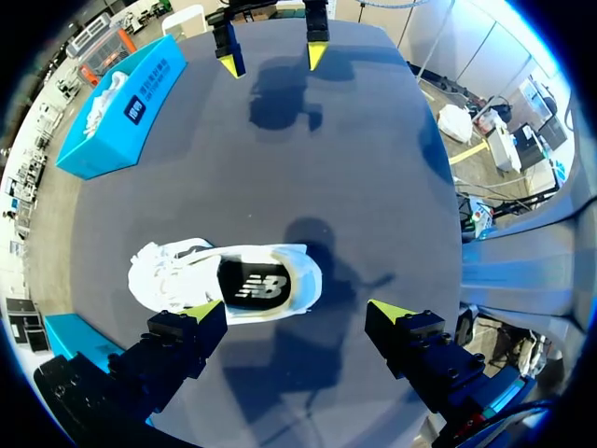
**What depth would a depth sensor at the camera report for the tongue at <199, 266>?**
About 17.1 cm.

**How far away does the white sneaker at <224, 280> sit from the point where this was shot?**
About 22.6 cm.

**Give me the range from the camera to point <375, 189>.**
About 28.0 cm.

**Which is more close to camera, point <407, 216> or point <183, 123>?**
Point <407, 216>.

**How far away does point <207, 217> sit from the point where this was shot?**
About 27.9 cm.

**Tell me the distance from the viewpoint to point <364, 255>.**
About 26.4 cm.

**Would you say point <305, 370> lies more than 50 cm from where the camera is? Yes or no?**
No.

